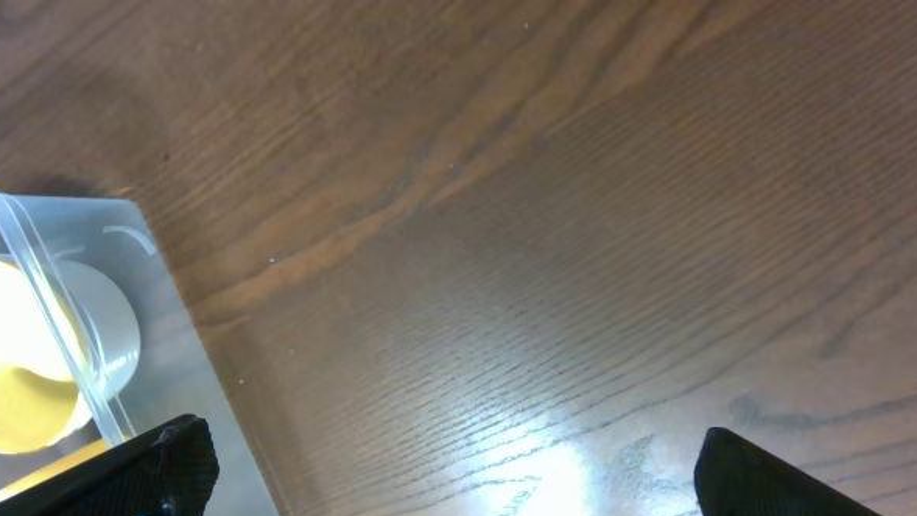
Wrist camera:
**what's the side-to-side gap from the fingers to the container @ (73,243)
A rough figure will do.**
Left: 20 centimetres.

**Compute the distance along the gripper's forward axis from the finger tips to the container. A rough figure will do.**
18 centimetres.

